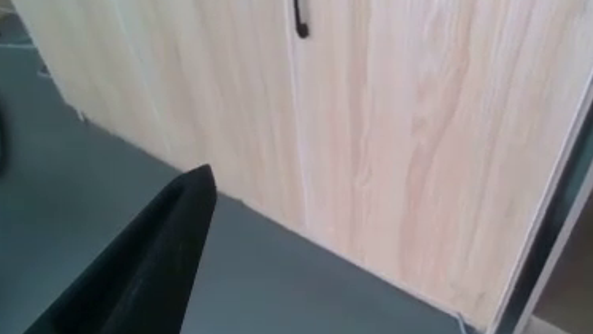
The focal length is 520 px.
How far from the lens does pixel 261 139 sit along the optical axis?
1021 millimetres

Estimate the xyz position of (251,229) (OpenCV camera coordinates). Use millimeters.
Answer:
(-99, 149, 1250)

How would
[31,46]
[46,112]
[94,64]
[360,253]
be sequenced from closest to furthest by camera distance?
1. [360,253]
2. [94,64]
3. [46,112]
4. [31,46]

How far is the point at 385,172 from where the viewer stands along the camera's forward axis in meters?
0.867

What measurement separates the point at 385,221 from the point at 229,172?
392 millimetres

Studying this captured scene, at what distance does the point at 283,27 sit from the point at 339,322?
609 millimetres

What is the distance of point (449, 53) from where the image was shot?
2.157 feet

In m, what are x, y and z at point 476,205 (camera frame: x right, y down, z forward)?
(0.282, 0.060, 0.790)

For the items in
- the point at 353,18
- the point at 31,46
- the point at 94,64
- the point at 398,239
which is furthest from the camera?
the point at 31,46

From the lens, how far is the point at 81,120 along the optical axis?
4.971 feet

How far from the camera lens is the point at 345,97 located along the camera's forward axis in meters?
0.815

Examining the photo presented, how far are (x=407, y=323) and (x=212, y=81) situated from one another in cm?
61.9

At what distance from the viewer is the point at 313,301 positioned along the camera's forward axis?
1.119 m

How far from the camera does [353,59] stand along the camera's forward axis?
0.758 m

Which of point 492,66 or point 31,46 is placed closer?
point 492,66

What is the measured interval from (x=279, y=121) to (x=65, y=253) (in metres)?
0.625

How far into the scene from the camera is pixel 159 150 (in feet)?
4.312

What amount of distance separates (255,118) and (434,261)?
16.69 inches

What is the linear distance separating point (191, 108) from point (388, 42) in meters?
0.520

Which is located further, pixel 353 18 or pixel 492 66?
pixel 353 18

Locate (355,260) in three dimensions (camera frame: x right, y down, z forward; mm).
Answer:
(127, 197, 1097)

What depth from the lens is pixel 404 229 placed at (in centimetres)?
93.2

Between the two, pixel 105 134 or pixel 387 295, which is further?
pixel 105 134
